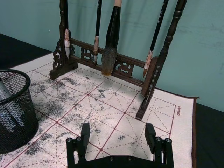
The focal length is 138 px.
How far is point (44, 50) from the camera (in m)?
0.514
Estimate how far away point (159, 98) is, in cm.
36.1
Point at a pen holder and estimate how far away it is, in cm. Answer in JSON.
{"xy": [16, 115], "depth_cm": 18.8}
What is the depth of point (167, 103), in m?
0.350
